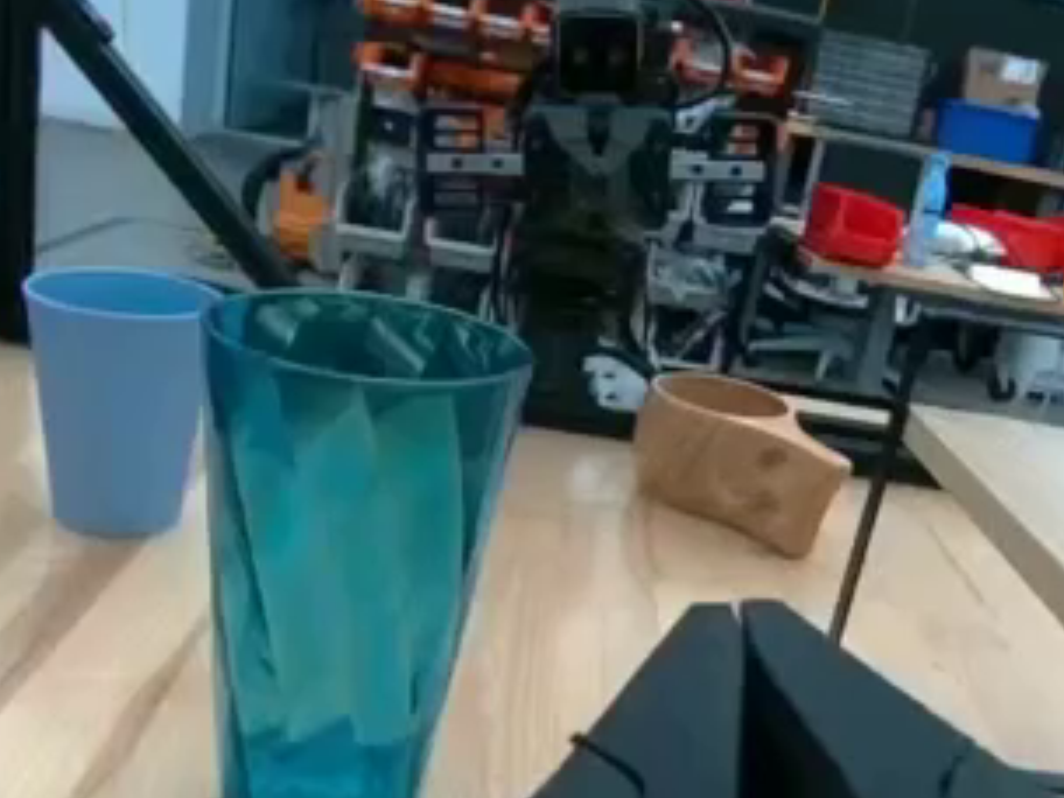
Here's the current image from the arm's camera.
Q1. From the camera's view, is the claim 'the blue cup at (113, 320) is not right of the wooden mug' mistaken?
A1. no

Q2. A point one quarter of the way from the wooden mug toward the blue cup lies on which side of the wooden mug, right or left?
A2. left

